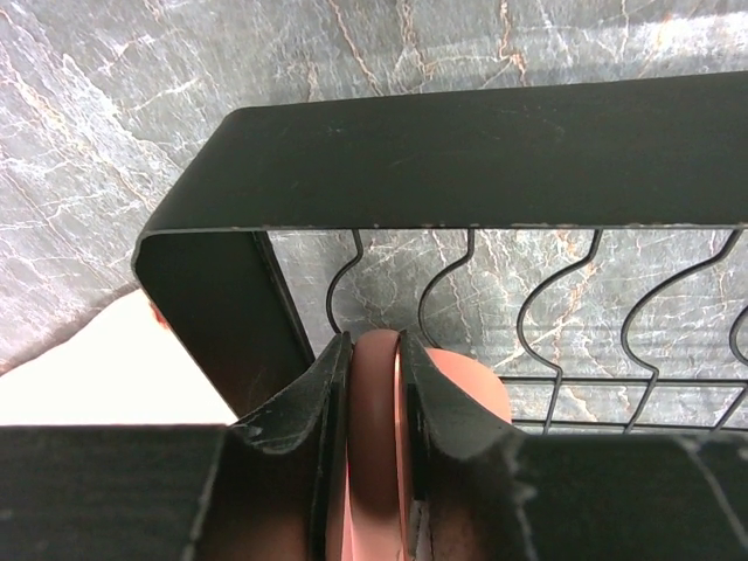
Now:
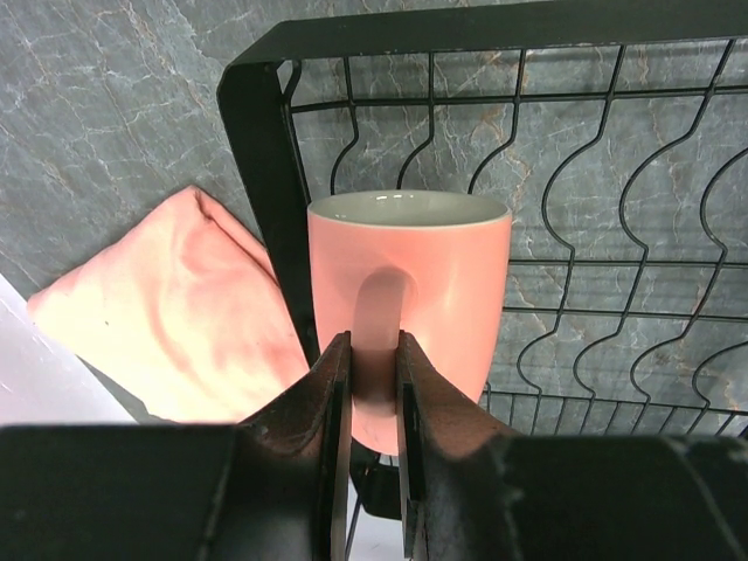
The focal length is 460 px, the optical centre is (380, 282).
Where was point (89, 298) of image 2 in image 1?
[36, 406]
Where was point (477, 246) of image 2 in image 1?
hidden
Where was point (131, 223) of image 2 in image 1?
[77, 322]
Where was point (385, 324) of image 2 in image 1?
moved
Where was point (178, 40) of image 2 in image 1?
[95, 119]
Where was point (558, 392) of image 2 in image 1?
hidden
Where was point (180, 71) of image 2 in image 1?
[106, 158]
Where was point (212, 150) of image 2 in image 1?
hidden
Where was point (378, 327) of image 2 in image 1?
moved
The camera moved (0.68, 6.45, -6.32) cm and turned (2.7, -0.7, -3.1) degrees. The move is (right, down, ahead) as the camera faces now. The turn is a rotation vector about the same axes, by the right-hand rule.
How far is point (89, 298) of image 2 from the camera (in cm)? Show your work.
Same point in image 1: (36, 406)
Lens distortion: small
With the camera's turn undone = (36, 406) rotated by (-2.7, 0.7, 3.1) degrees = (34, 409)
Shift in y = 409 - 298 = 111 px
Pixels from centre = 409 - 282 = 127 px
Depth = (focal length · move down - pixels from centre · move ahead) / shift = (460 · 6.45 - 127 · (-6.32)) / 111 = (2967 - (-802.64)) / 111 = 3769.64 / 111 = 34.0 cm
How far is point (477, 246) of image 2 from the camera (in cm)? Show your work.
Same point in image 1: hidden, so can't triangulate
Depth ≈ 15.7 cm
